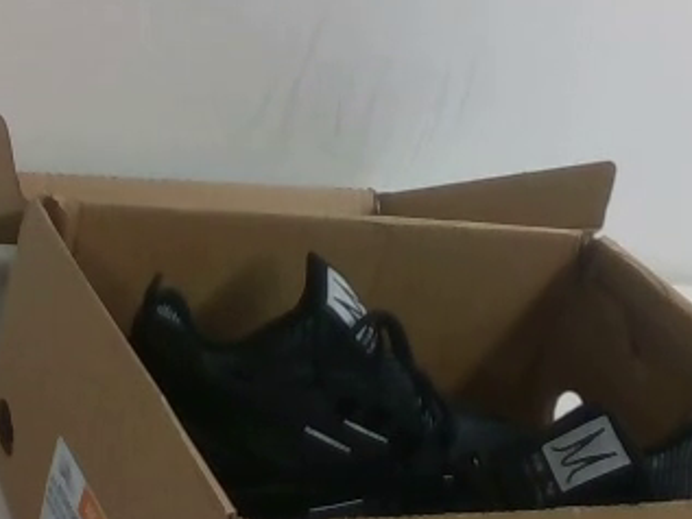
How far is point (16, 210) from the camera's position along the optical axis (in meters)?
0.562

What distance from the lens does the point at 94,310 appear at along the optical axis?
0.480 m

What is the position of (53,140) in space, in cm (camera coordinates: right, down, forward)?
(-17.8, -7.3, 80.2)

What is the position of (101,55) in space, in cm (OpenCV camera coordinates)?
(-14.4, -12.0, 78.2)

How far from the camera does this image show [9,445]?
554 mm

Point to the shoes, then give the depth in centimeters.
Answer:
[293, 406], 56.2 centimeters

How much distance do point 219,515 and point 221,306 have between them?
0.225 metres

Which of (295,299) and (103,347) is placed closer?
(103,347)

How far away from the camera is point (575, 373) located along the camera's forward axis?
717 mm

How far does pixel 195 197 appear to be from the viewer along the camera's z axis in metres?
0.821

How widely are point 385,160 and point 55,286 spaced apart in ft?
1.380

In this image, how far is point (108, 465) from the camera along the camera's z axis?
1.520 ft

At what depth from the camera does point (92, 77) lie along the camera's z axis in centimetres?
78.8

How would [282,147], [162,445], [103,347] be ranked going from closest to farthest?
[162,445] → [103,347] → [282,147]

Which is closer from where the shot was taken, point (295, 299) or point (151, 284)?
point (151, 284)

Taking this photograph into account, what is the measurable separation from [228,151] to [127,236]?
29.2 centimetres

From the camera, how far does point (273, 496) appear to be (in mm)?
570
